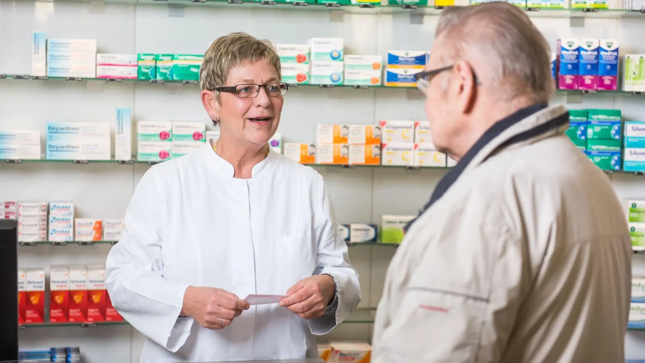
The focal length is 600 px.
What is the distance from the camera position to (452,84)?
1.02 meters

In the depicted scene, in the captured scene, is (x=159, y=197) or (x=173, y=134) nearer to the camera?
(x=159, y=197)

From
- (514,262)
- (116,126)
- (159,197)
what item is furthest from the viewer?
(116,126)

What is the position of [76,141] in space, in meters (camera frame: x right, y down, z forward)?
(-1.32, -0.22, 3.22)

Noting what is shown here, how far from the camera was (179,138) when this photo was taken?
10.7ft

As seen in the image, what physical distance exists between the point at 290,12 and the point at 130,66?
975 millimetres

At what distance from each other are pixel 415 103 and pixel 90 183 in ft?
6.47

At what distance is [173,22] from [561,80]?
2.27 meters

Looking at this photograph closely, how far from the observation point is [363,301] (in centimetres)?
364

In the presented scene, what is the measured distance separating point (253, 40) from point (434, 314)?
4.73 ft

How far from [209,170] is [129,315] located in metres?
0.56

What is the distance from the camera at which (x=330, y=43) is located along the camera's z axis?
3.33 metres

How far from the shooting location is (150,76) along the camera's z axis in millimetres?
3273

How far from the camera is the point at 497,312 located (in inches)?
33.8

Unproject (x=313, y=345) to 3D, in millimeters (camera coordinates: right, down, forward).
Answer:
(-30, 574, 2098)

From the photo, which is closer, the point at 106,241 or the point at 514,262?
the point at 514,262

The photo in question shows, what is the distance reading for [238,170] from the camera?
216 centimetres

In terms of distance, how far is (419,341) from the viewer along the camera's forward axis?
873 mm

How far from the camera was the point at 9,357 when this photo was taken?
1358mm

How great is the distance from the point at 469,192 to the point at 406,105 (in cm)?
281

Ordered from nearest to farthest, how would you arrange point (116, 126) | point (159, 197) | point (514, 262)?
point (514, 262) → point (159, 197) → point (116, 126)

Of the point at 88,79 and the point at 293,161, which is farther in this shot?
the point at 88,79

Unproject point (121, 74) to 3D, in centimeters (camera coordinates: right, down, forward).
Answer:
(-110, -58, 326)
